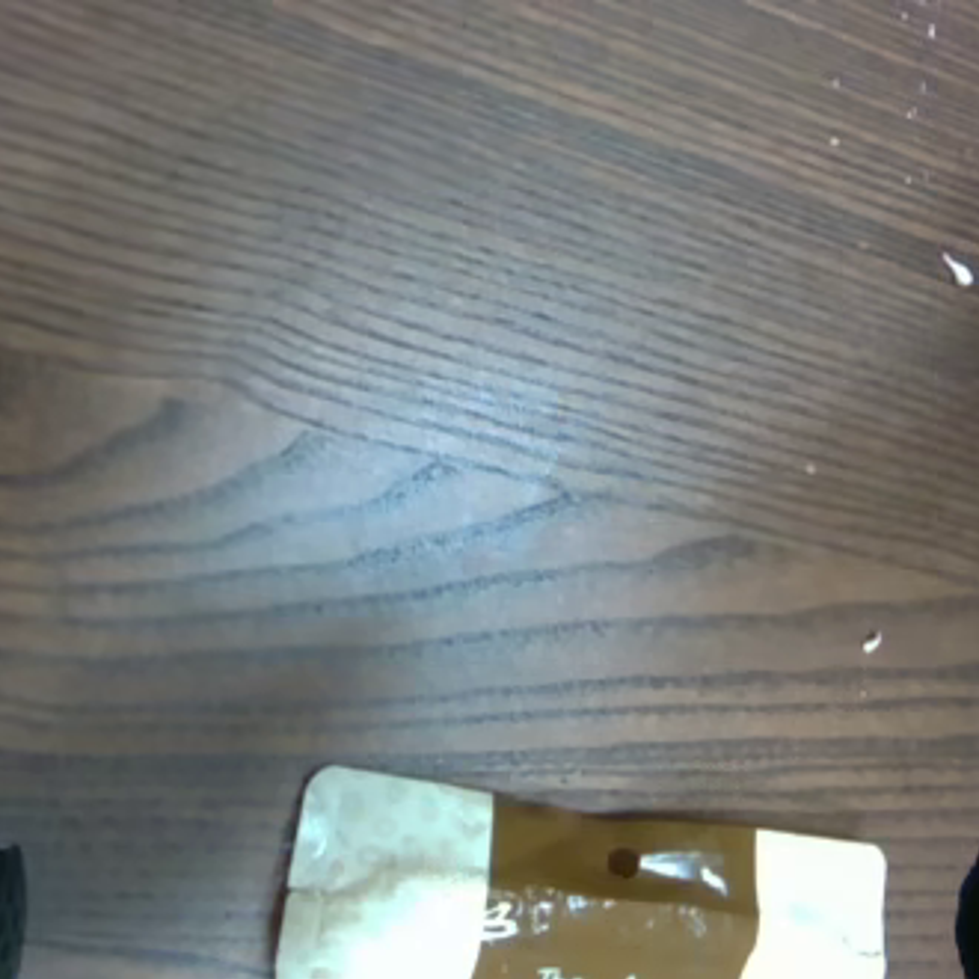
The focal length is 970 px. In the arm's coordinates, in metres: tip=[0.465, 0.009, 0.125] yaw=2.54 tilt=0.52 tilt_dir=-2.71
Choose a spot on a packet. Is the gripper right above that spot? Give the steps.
Packet: pixel (511, 935)
Spot straight below the gripper: (300, 677)
Gap right in the picture ≈ 0.044 m
Gap up in the picture ≈ -0.057 m
Picture right, in the arm's axes = (cos(yaw), sin(yaw)) = (cos(2.54), sin(2.54)) = (-0.824, 0.566)
Picture up, in the arm's axes = (-sin(yaw), cos(yaw)) = (-0.566, -0.824)
Move = gap right · picture right + gap up · picture up = 0.044 · (-0.824, 0.566) + (-0.057) · (-0.566, -0.824) = (-0.004, 0.072) m
Goal = tip + move = (0.465, 0.009) + (-0.004, 0.072) = (0.461, 0.081) m
Length of the move = √((-0.004)² + 0.072²) = 0.072 m
Lined up (within 0.02 m)? 0.072 ≥ 0.02, so no
